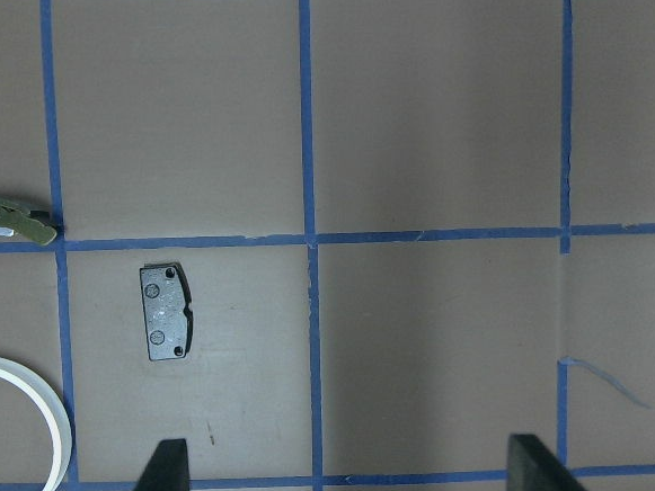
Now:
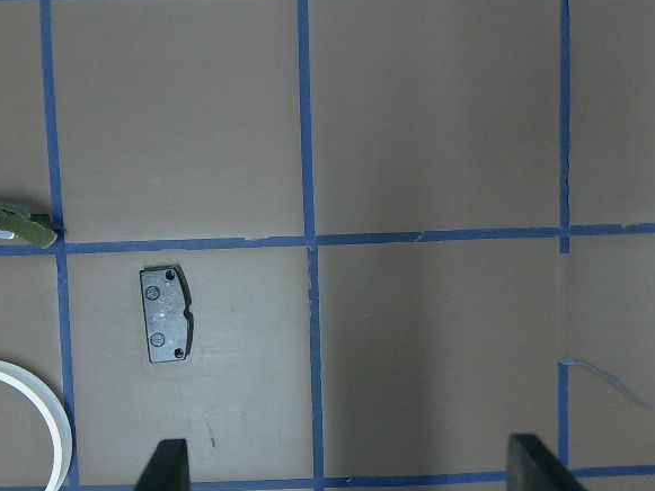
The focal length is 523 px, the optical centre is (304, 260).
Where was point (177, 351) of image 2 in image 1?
[177, 349]
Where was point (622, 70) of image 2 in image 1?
[624, 69]
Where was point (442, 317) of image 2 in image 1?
[442, 316]
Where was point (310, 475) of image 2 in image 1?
[309, 473]
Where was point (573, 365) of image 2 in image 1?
[572, 365]
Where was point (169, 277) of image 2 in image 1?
[169, 275]
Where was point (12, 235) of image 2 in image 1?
[12, 232]
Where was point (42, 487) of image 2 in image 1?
[41, 483]
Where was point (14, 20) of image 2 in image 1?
[14, 17]
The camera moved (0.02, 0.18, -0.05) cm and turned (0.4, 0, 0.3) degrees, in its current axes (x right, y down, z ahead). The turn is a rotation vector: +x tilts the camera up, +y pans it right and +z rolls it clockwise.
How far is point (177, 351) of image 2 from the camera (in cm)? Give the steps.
Match in image 1: (177, 349)
Lens distortion: small
Corrected for the turn = (177, 349) rotated by (-0.4, 0, -0.3) degrees = (177, 353)
Disparity in y = 353 - 351 = 2 px, too small to triangulate
Depth ≈ 49.8 cm
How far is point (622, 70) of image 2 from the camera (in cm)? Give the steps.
Match in image 1: (624, 69)
Lens distortion: small
Corrected for the turn = (624, 69) rotated by (-0.4, 0, -0.3) degrees = (622, 71)
Disparity in y = 71 - 70 = 1 px, too small to triangulate
Depth ≈ 49.0 cm
